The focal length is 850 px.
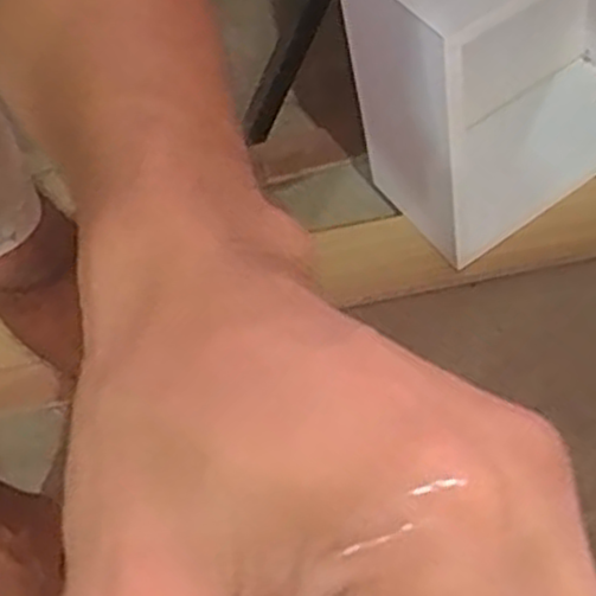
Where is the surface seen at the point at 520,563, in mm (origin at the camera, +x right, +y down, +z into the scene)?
(35, 41, 139)

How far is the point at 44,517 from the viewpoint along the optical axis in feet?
3.187

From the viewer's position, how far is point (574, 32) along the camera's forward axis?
108.1cm

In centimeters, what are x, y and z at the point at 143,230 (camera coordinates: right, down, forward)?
(-3.3, -1.6, 19.1)

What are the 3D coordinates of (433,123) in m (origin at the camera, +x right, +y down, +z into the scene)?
(0.136, -0.176, 0.832)

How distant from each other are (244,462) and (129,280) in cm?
5.8

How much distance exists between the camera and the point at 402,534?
12.7 cm

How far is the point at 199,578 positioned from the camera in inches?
5.64

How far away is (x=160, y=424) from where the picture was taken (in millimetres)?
153

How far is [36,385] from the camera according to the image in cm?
109.6

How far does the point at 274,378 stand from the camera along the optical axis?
0.152 m

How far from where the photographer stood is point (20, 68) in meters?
0.271

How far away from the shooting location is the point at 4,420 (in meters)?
1.084

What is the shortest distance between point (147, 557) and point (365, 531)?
0.037 metres
